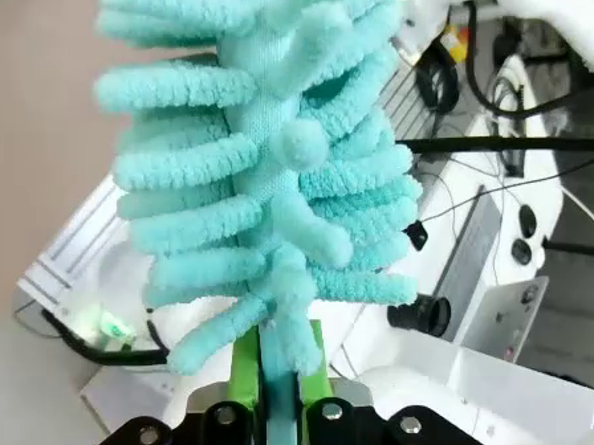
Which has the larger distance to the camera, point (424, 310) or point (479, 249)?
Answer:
Point (479, 249).
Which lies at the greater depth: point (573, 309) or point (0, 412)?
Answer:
Point (573, 309).
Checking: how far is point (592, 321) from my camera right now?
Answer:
2352 millimeters.
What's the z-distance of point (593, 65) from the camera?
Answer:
869 millimeters.
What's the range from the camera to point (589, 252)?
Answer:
1308 millimeters.
